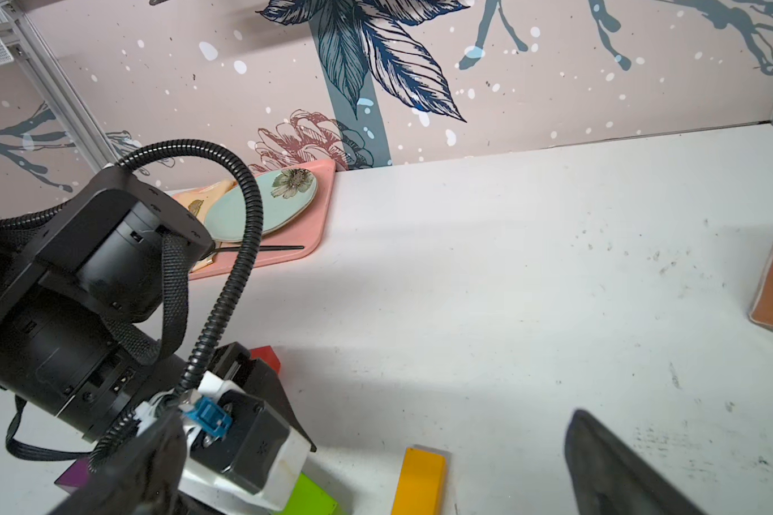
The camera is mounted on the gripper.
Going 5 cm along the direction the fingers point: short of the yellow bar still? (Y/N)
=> Y.
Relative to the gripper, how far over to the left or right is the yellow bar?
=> Right 2.8 cm.
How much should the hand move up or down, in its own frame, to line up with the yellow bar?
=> Down 19.3 cm.
